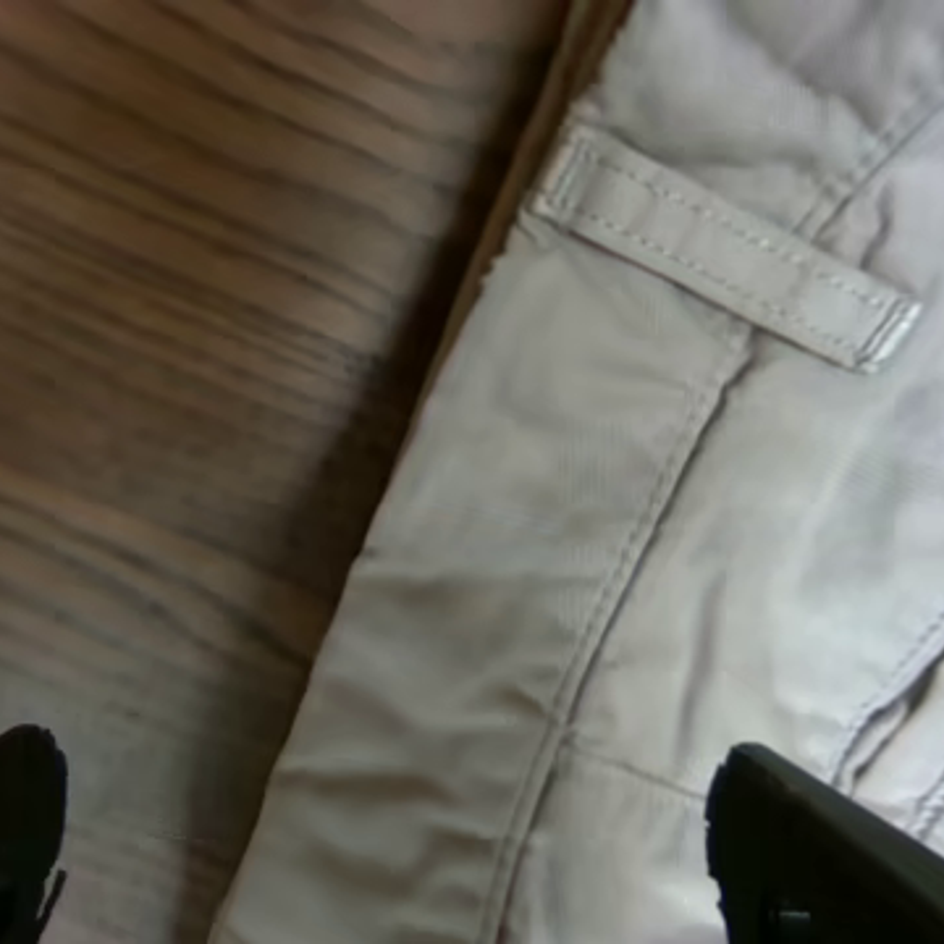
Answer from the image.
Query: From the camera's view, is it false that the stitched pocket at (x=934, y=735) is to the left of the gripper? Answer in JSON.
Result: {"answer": "yes"}
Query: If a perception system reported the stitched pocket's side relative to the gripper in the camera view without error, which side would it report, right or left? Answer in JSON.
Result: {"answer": "right"}
